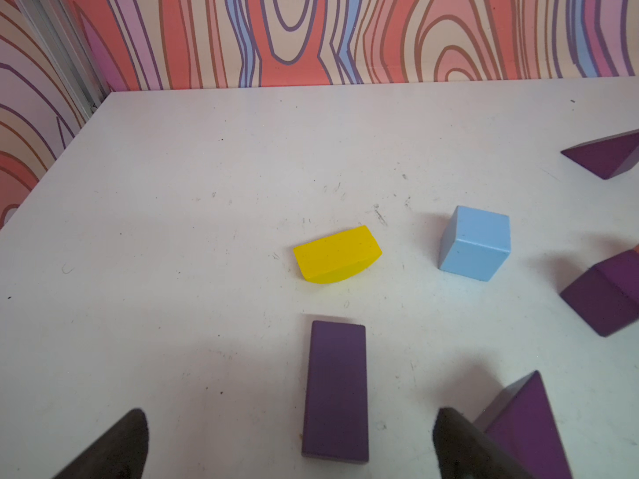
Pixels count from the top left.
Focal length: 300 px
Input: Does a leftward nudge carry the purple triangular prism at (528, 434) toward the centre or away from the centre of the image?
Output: Toward the centre.
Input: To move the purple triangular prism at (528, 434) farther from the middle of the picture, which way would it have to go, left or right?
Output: Right.
